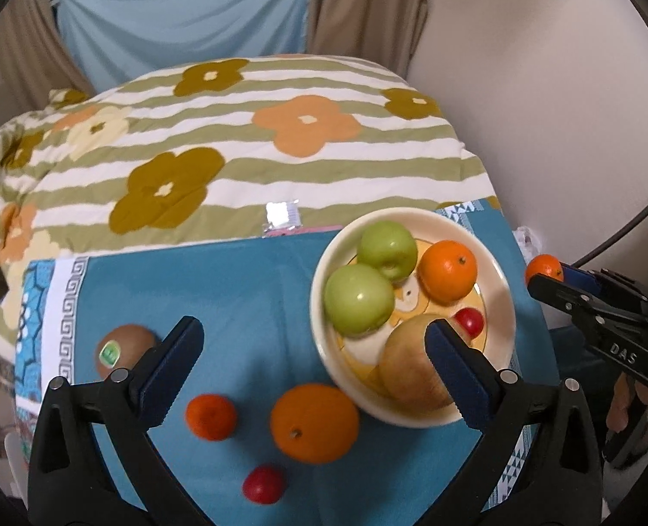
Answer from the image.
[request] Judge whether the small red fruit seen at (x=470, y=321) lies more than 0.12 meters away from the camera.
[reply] Yes
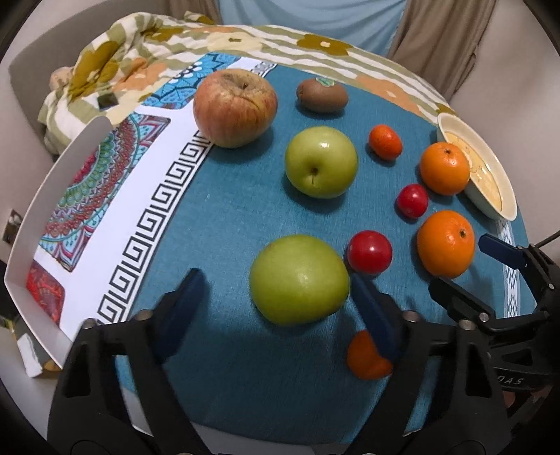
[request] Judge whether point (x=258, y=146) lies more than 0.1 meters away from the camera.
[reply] Yes
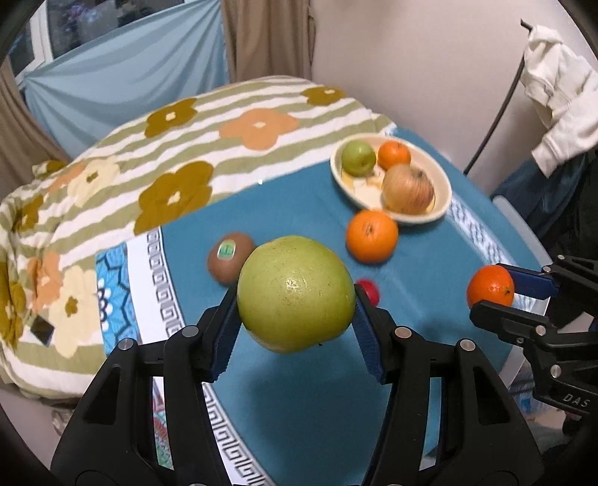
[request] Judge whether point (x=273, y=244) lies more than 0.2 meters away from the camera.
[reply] No
